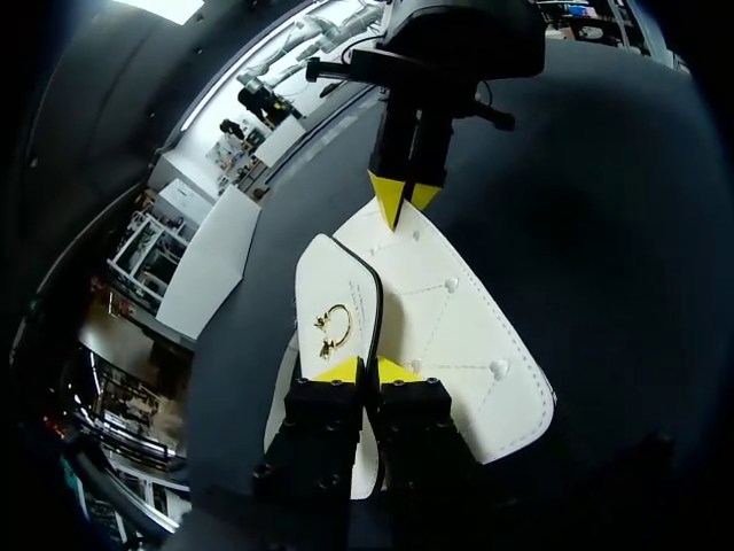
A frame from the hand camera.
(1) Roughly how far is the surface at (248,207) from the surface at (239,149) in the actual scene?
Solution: 4.865 meters.
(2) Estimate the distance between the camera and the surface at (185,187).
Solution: 3.741 meters.
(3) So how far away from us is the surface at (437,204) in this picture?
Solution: 0.228 meters.
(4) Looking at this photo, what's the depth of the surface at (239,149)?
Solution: 4.204 meters.
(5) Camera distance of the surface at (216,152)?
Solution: 4.047 meters.
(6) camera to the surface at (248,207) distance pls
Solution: 0.709 meters.
